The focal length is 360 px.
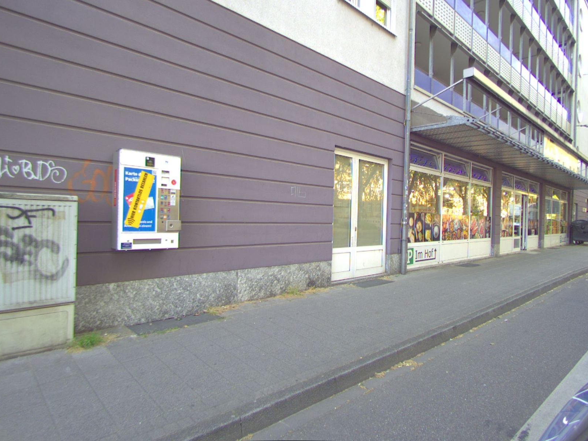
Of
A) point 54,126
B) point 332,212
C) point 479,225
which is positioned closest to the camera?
point 54,126

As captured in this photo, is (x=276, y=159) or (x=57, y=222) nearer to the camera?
(x=57, y=222)

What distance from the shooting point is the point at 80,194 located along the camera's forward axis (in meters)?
3.77

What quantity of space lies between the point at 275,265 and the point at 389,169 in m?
3.78

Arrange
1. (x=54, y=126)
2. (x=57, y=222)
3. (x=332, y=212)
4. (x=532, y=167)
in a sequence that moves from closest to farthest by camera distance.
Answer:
(x=57, y=222) → (x=54, y=126) → (x=332, y=212) → (x=532, y=167)

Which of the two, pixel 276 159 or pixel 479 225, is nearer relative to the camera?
pixel 276 159

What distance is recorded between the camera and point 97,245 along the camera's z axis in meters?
3.88

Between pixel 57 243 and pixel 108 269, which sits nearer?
pixel 57 243

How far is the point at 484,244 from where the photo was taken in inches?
476

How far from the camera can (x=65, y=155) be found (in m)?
3.66

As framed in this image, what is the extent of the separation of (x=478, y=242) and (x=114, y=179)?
11026mm

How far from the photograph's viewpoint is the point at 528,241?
51.8 ft

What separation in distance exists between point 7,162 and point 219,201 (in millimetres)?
2273

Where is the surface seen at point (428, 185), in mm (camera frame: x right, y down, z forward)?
(8017, -1996, 21787)

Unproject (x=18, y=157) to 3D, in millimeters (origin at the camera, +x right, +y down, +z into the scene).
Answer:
(-2566, -562, 3381)

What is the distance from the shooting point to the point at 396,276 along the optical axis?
768 centimetres

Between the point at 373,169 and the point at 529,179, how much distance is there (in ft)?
38.8

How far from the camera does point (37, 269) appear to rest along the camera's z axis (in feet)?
10.6

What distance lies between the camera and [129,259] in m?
4.09

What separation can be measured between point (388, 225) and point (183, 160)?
4.99 metres

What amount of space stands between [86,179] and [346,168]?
4.56 m

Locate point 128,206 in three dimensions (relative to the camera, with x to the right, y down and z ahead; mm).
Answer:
(-1741, -145, 3817)

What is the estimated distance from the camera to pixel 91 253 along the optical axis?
3.85 metres
